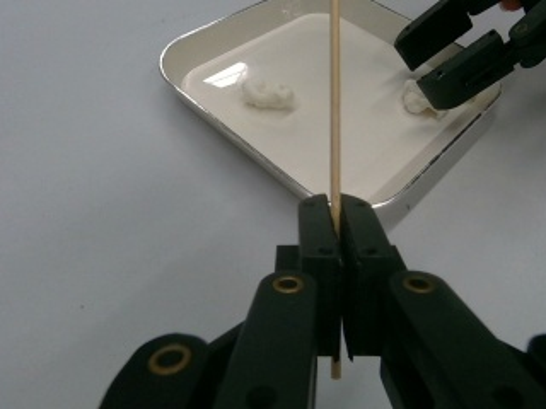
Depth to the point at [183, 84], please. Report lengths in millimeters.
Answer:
212 mm.
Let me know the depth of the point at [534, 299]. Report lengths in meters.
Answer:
Roughly 0.147 m.
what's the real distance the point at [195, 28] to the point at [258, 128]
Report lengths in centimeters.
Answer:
About 10.6 cm.
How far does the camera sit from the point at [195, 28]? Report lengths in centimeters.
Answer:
Depth: 25.0 cm.
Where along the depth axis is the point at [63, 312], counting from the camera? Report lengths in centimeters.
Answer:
14.1 cm from the camera.
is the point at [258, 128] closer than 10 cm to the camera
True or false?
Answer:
False
